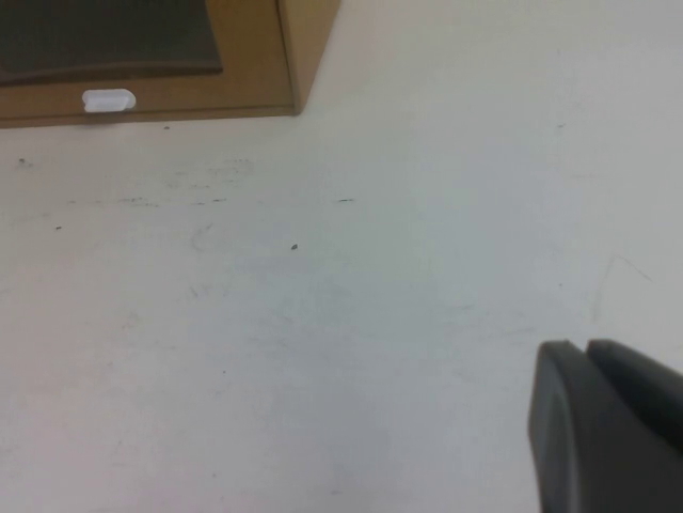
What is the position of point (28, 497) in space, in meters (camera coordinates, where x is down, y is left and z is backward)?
(0.093, 0.122, -0.259)

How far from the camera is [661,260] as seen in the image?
0.31 meters

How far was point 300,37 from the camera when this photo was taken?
0.44 meters

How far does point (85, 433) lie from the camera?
0.914 ft

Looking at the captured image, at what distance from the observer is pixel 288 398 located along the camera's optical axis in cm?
27.7

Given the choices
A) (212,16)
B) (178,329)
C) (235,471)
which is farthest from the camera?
(212,16)

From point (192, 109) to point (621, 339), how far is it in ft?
1.06

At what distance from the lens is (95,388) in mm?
296

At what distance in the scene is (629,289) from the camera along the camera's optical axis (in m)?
0.29

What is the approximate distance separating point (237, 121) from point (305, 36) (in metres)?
0.08

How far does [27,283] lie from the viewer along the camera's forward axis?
1.180 feet

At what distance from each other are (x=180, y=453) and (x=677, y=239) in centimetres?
25.0

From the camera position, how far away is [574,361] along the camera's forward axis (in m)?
0.10

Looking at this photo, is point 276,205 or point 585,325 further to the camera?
point 276,205

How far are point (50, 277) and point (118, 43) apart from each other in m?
0.17

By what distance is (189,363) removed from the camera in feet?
0.98

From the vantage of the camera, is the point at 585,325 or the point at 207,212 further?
the point at 207,212

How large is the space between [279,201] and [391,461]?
0.18 metres

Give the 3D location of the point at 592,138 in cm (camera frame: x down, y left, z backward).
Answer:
(-7.4, -15.4, -38.5)

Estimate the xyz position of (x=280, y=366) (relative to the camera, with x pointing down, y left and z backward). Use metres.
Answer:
(0.046, 0.024, -0.291)

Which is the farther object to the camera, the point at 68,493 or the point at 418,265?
the point at 418,265

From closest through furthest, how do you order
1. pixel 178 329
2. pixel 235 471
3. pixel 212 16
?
pixel 235 471, pixel 178 329, pixel 212 16

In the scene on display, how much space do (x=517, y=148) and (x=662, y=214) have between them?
3.68 inches
